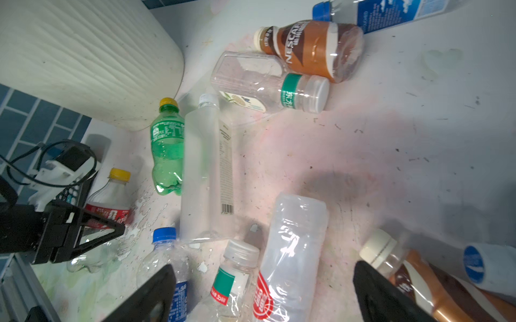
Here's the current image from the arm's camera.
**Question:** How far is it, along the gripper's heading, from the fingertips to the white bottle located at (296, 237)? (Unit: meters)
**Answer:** 0.063 meters from the fingertips.

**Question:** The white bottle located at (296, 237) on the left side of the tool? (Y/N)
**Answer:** N

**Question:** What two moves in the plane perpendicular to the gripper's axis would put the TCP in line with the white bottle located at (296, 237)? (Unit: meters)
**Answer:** Shift 0.033 meters to the right and 0.042 meters down.

